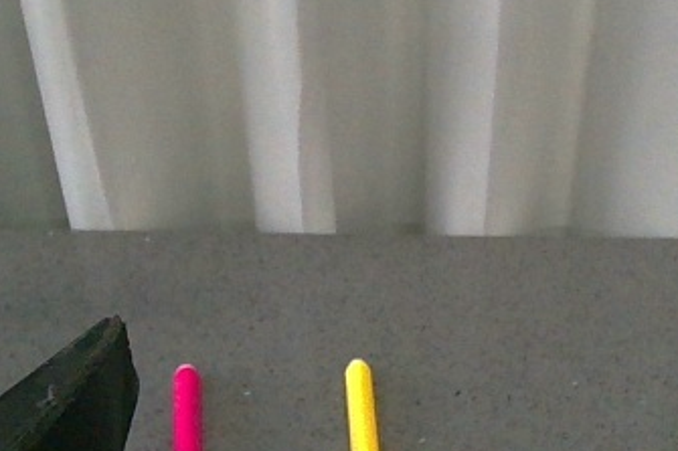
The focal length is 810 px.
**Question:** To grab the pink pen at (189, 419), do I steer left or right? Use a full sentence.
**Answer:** For alignment with the pink pen at (189, 419), the direction of travel is left.

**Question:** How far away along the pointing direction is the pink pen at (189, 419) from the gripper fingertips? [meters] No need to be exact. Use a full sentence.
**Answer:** Only counting the approach direction, the pink pen at (189, 419) is forward of the fingertip plane by 0.25m.

